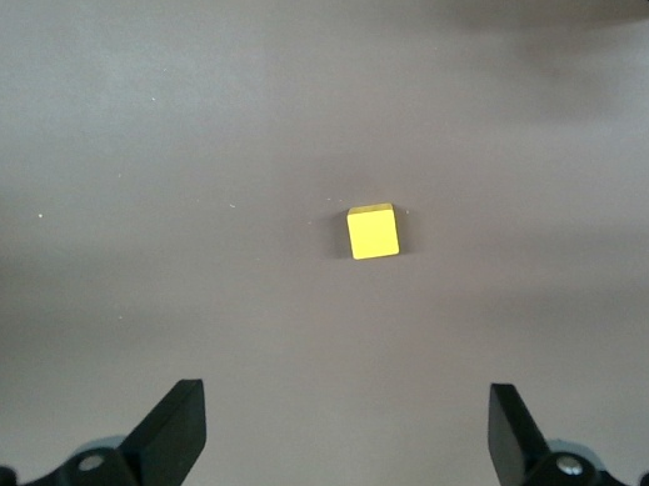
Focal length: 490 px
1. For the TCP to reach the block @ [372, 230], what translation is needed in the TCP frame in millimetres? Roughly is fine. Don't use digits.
Right: two millimetres, up: seven millimetres, forward: three hundred fifty-two millimetres.
